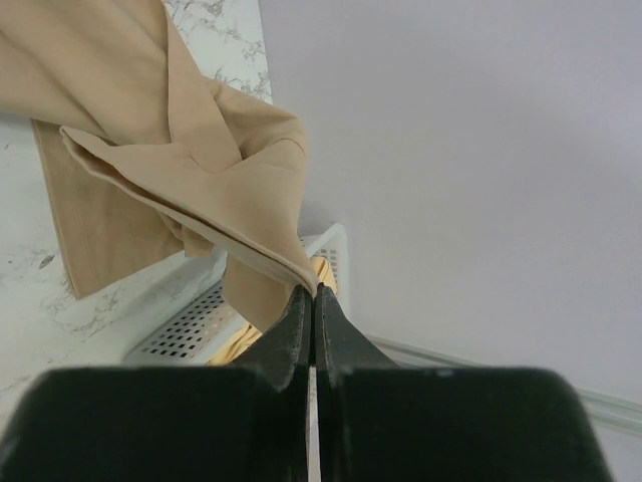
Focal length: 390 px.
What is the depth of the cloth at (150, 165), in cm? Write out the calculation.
True span ~ 19.9 cm
Endpoints: (43, 165), (305, 165)
Span in the image = 305 - 43 = 262 px
Depth = focal length * true span / span in the image = 390 * 19.9 / 262 = 29.6 cm
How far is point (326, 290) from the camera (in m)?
0.141
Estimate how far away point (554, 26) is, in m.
0.363
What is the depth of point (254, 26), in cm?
48.0
